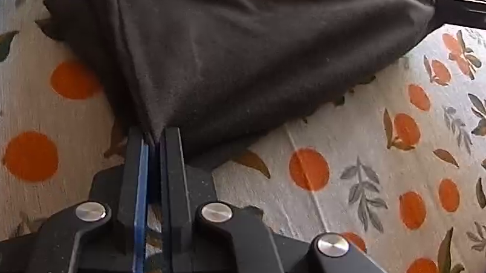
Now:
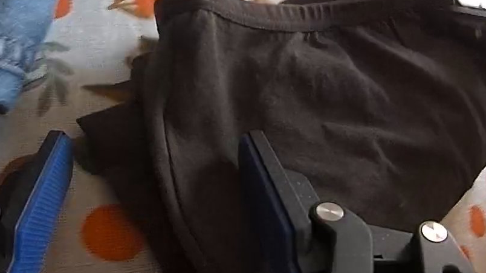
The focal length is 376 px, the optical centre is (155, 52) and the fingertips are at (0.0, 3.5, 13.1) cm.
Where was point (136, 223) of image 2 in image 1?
[93, 72]
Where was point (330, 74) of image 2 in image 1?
out of view
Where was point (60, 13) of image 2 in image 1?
out of view
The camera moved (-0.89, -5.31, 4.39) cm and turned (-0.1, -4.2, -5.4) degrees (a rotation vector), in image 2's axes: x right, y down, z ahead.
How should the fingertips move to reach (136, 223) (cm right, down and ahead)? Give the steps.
Match in image 1: (93, 72)
Lens distortion: too large to triangulate
Depth ~ 12.0 cm
Right of the camera ~ -0.6 cm
Down from the camera ~ 5.9 cm
From the fingertips = (right, down, depth) - fingertips = (-0.6, 5.9, 12.0) - (0.0, 3.5, 13.1) = (-0.6, 2.4, -1.1) cm
Is that point where the fingertips would close? no
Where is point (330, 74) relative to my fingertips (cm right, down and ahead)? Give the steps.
Match in image 1: out of view, so can't triangulate
Depth ~ 14.7 cm
Right of the camera ~ 7.4 cm
Down from the camera ~ 1.0 cm
From the fingertips = (right, down, depth) - fingertips = (7.4, 1.0, 14.7) - (0.0, 3.5, 13.1) = (7.4, -2.5, 1.6) cm
Is that point where the fingertips would close? no
